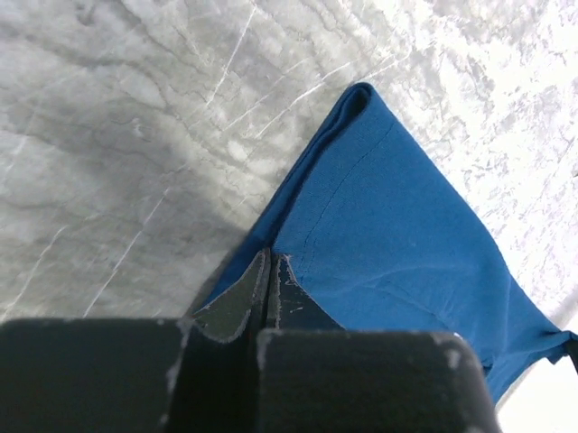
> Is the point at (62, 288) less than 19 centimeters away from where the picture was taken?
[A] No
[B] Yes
B
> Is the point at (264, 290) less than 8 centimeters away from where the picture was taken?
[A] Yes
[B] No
B
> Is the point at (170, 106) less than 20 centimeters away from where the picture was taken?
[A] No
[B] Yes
B
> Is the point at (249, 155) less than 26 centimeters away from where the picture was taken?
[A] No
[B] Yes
B
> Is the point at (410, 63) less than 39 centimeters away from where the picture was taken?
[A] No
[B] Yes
B
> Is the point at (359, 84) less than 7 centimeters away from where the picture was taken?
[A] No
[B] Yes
A
